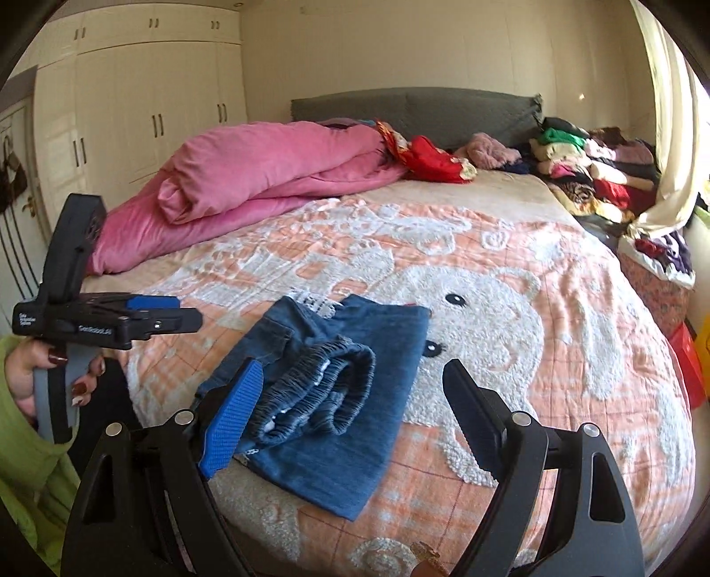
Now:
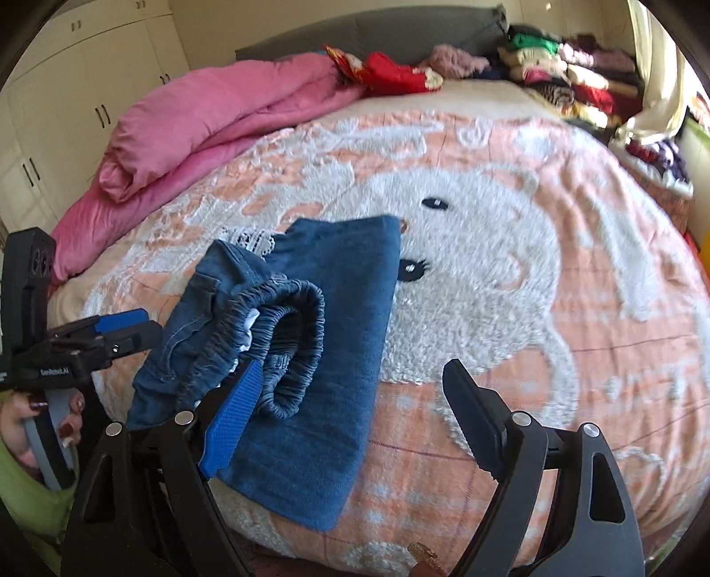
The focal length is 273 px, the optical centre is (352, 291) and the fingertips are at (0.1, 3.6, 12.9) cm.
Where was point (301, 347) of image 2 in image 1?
[350, 390]
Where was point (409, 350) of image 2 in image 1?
[424, 403]
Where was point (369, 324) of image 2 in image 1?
[401, 381]
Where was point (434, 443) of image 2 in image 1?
[434, 466]
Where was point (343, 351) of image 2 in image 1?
[380, 397]
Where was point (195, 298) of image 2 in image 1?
[263, 338]
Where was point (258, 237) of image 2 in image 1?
[321, 303]
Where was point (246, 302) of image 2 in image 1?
[326, 352]
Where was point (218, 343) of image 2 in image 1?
[297, 376]
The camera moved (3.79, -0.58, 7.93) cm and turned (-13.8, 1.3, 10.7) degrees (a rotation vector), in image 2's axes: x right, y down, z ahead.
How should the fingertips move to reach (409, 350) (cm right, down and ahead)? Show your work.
Match in image 1: (424, 403)
Lens distortion: too large to triangulate
Depth by eye ≈ 17.5 cm
Right of the camera ≈ 3.8 cm
Down from the camera ≈ 3.9 cm
Offset = (right, down, depth) − fingertips = (3.8, 3.9, 17.5) − (0.1, 3.6, 12.9) = (3.7, 0.3, 4.6) cm
Between the fingers? no
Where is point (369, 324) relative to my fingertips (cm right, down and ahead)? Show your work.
Match in image 1: (401, 381)
Lens distortion: too large to triangulate
Depth by eye ≈ 17.6 cm
Right of the camera = (x − centre x) × depth ÷ focal length = (369 − 352) × 17.6 ÷ 273 = 1.1 cm
Down from the camera = (y − centre y) × depth ÷ focal length = (324 − 291) × 17.6 ÷ 273 = 2.1 cm
Offset = (right, down, depth) − fingertips = (1.1, 2.1, 17.6) − (0.1, 3.6, 12.9) = (1.0, -1.5, 4.7) cm
Between the fingers? no
